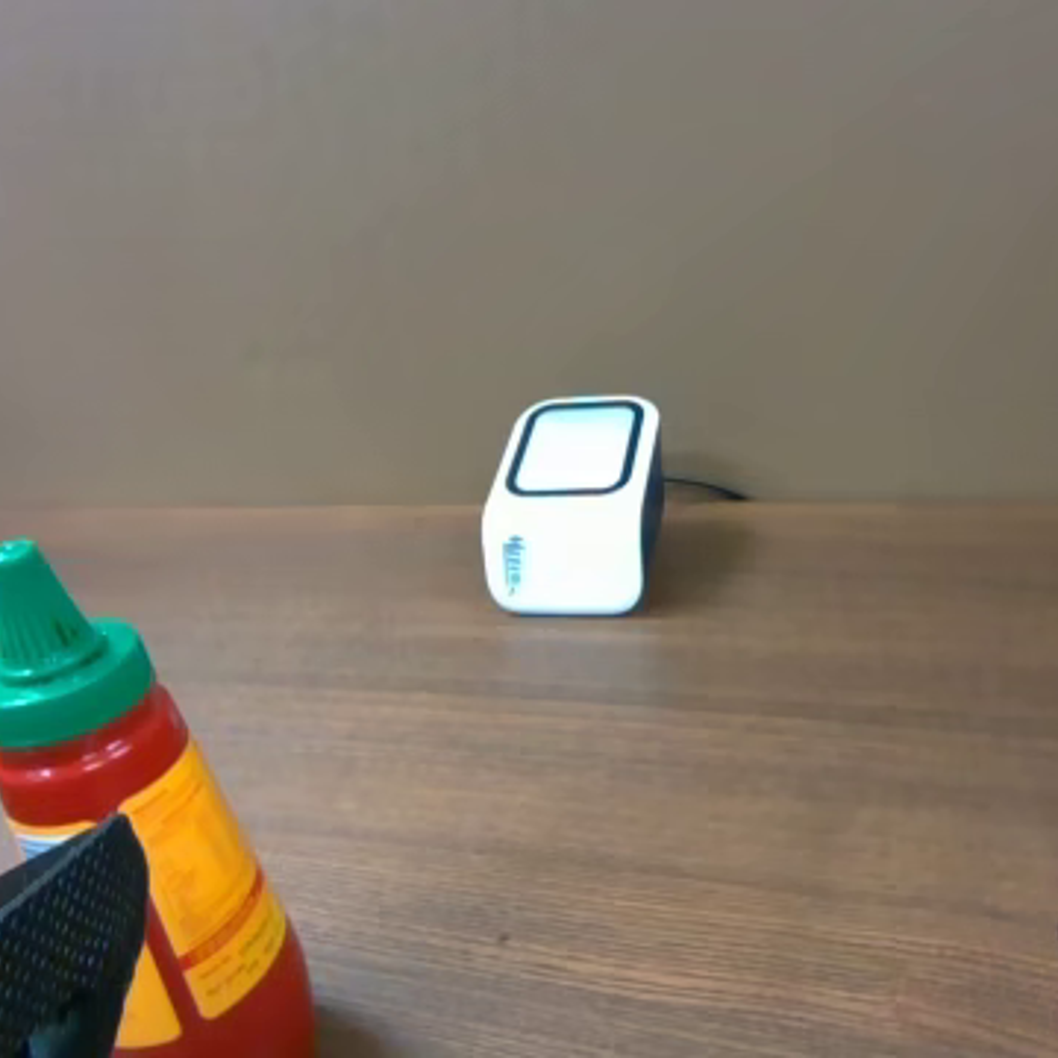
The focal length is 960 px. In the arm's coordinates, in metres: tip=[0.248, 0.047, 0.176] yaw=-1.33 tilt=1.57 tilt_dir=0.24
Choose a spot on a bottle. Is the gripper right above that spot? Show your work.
Bottle: at (95, 753)
Where the gripper would land: below the image
Gap right in the image ~ -0.126 m
Gap up in the image ~ 0.105 m
Image right, in the arm's axes = (cos(yaw), sin(yaw)) = (cos(-1.33), sin(-1.33)) = (0.238, -0.971)
Image up, in the arm's axes = (-sin(yaw), cos(yaw)) = (0.971, 0.238)
Move = gap right * image right + gap up * image up = -0.126 * (0.238, -0.971) + 0.105 * (0.971, 0.238) = (0.072, 0.147) m
Goal = tip + move = (0.248, 0.047) + (0.072, 0.147) = (0.320, 0.194) m
Distance to move = sqrt(0.072**2 + 0.147**2) = 0.164 m
Lined up (within 0.02 m)? 0.164 >= 0.02, so no
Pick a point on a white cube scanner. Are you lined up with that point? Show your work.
White cube scanner: at (577, 495)
Where the gripper would land: below the image
Gap right in the image ~ -0.033 m
Gap up in the image ~ 0.403 m
Image right, in the arm's axes = (cos(yaw), sin(yaw)) = (cos(-1.33), sin(-1.33)) = (0.238, -0.971)
Image up, in the arm's axes = (-sin(yaw), cos(yaw)) = (0.971, 0.238)
Move = gap right * image right + gap up * image up = -0.033 * (0.238, -0.971) + 0.403 * (0.971, 0.238) = (0.383, 0.128) m
Goal = tip + move = (0.248, 0.047) + (0.383, 0.128) = (0.631, 0.175) m
Distance to move = sqrt(0.383**2 + 0.128**2) = 0.404 m
Lined up (within 0.02 m)? 0.404 >= 0.02, so no
